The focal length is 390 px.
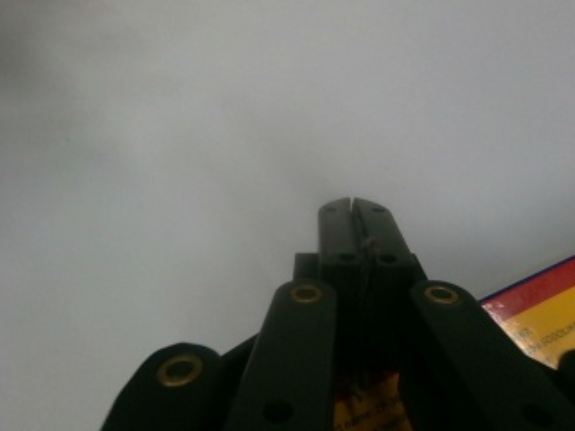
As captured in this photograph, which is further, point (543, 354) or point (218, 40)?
point (218, 40)

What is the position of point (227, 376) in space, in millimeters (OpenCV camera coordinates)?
(-10, 26, 64)

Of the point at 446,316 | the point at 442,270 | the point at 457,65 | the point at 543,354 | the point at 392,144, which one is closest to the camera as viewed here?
the point at 446,316

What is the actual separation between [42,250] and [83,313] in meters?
0.03

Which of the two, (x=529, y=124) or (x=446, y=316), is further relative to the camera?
(x=529, y=124)

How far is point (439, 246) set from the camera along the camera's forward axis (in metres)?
0.15

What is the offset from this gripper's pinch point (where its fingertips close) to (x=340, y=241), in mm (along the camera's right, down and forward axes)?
(-3, 0, -17)

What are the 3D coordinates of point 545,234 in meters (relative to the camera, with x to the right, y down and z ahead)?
(0.107, 0.008, 0.154)

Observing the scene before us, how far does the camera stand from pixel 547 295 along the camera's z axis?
0.13m

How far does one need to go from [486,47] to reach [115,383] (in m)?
0.23

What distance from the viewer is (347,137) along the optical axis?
175 mm

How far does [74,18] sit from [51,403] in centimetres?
18.3

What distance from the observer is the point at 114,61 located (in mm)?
195

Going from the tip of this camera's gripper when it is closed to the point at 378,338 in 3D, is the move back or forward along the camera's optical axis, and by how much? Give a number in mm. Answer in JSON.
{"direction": "back", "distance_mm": 27}

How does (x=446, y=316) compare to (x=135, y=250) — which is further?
(x=135, y=250)

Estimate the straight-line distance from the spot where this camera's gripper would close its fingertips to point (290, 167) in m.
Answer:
0.07

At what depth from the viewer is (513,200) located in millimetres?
161

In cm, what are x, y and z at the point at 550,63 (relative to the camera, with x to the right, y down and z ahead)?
(13.8, -8.0, 19.5)

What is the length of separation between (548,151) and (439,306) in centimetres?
14.4

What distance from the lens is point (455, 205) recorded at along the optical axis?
160 mm

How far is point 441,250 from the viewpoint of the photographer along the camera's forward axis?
0.499ft

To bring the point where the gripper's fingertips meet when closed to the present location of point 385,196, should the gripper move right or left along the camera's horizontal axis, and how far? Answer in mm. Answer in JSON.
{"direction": "right", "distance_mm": 25}

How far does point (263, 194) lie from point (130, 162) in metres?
0.06

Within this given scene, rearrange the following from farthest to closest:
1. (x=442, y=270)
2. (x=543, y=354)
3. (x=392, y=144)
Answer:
1. (x=392, y=144)
2. (x=442, y=270)
3. (x=543, y=354)

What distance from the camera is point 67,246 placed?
0.505ft

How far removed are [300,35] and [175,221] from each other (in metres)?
0.12

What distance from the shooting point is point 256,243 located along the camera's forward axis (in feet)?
0.51
